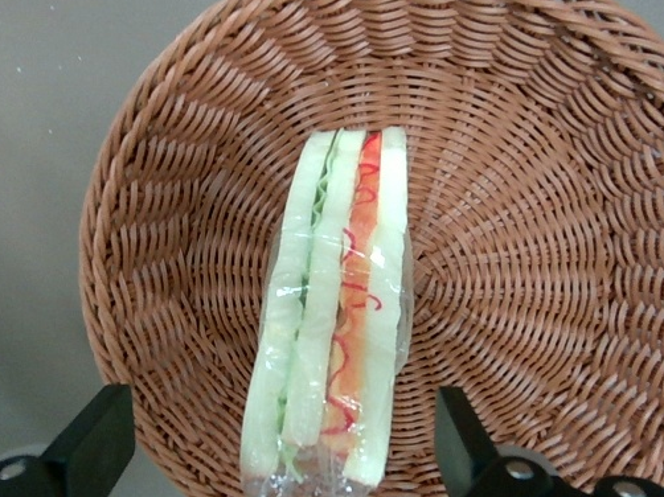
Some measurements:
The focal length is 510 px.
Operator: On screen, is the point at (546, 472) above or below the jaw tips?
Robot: below
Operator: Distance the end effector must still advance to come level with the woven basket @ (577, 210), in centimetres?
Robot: about 9.7 centimetres
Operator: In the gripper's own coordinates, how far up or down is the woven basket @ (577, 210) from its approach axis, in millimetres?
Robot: up: 47 millimetres
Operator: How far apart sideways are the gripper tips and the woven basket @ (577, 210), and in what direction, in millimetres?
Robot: right: 136 millimetres
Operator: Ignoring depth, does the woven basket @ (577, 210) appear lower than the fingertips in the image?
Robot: no
